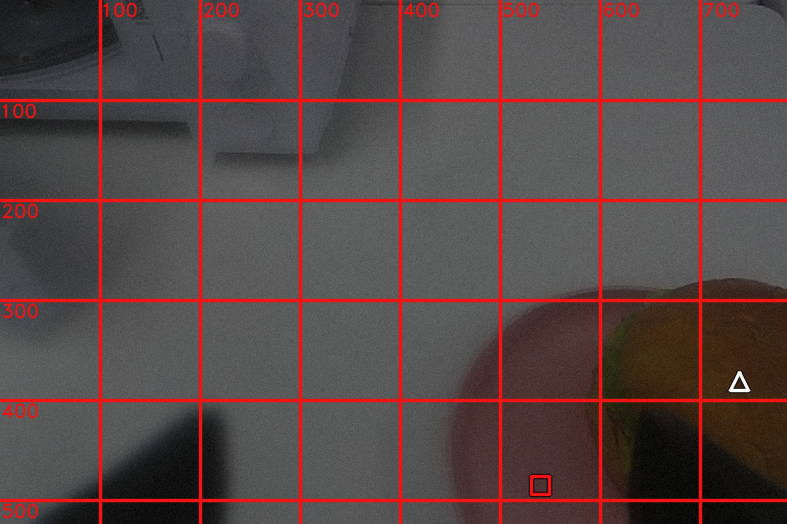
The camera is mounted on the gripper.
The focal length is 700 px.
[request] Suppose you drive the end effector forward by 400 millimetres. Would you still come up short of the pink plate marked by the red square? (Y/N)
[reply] N
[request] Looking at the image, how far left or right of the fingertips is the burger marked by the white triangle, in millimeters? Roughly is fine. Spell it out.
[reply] one hundred thirty-three millimetres right
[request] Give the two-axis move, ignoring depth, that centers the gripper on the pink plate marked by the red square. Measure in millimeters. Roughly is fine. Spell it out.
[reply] sixty-two millimetres right, then one hundred sixty-one millimetres down
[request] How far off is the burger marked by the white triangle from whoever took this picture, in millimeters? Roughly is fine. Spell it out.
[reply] two hundred ninety-five millimetres
